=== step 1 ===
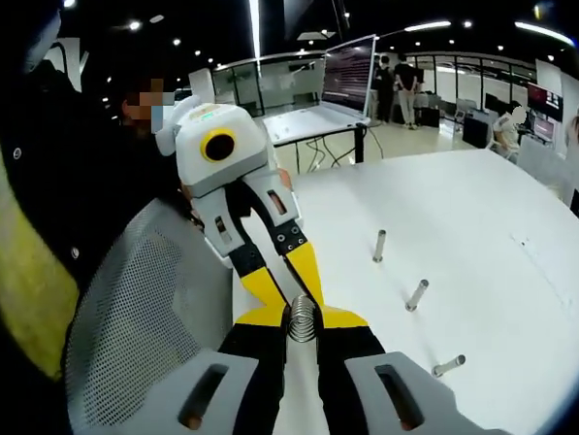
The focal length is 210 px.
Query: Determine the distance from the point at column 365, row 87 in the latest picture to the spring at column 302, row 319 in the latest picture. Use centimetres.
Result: 52.1 cm
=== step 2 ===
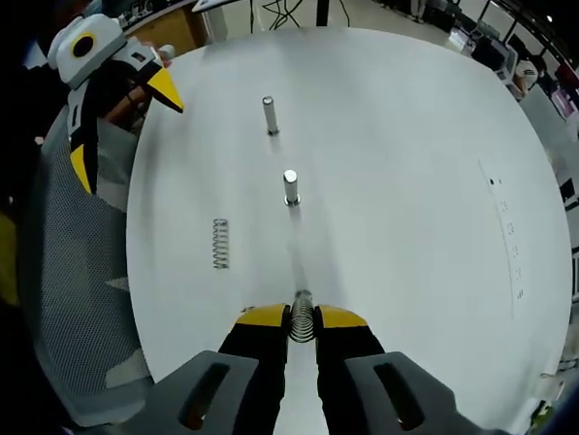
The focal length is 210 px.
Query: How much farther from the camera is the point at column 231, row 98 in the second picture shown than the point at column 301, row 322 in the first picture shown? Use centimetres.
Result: 16.7 cm
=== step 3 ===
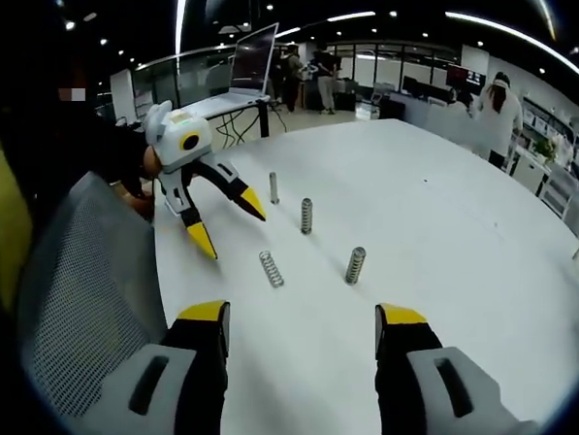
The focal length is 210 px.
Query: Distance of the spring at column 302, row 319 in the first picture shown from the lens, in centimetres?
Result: 11.0 cm
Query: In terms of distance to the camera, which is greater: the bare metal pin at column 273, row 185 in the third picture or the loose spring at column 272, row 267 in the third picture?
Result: the bare metal pin
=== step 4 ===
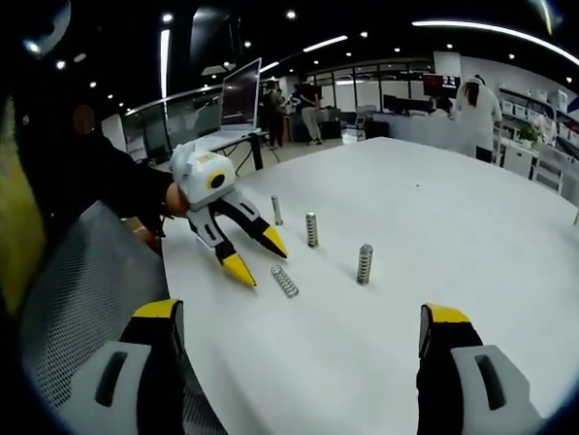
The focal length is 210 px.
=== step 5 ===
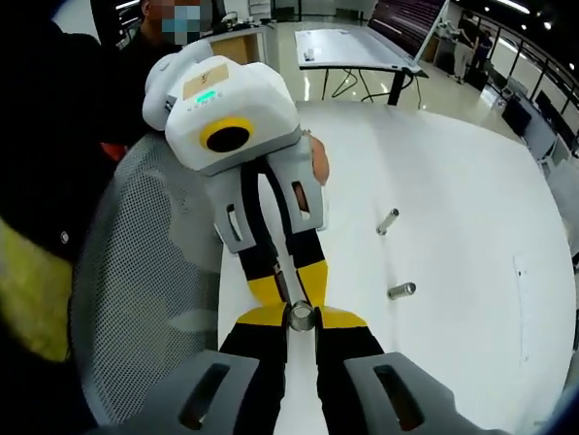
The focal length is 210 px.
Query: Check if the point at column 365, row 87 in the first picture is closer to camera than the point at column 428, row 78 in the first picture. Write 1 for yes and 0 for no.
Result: 1
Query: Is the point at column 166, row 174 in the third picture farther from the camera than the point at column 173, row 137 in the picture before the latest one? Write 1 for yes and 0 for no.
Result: 0
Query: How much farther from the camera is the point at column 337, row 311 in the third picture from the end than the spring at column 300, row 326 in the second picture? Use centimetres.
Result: 10.6 cm
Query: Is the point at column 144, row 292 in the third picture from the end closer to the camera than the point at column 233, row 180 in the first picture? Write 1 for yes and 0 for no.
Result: 0
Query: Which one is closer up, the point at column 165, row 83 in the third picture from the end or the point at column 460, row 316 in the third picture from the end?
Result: the point at column 460, row 316 in the third picture from the end
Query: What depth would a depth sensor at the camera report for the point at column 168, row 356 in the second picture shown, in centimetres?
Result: 17.8 cm
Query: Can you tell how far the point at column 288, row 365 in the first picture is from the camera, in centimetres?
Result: 19.6 cm
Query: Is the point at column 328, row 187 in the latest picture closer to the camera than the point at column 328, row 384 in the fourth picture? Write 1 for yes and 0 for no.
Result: 0
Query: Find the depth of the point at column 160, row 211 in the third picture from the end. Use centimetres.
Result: 37.9 cm
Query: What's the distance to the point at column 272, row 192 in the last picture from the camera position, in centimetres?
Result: 33.1 cm
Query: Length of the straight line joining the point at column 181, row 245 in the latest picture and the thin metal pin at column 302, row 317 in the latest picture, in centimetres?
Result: 20.8 cm
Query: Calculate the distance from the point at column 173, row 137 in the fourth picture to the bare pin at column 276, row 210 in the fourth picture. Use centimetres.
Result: 557.5 cm
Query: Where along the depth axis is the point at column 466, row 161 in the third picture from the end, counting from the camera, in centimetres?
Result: 55.7 cm
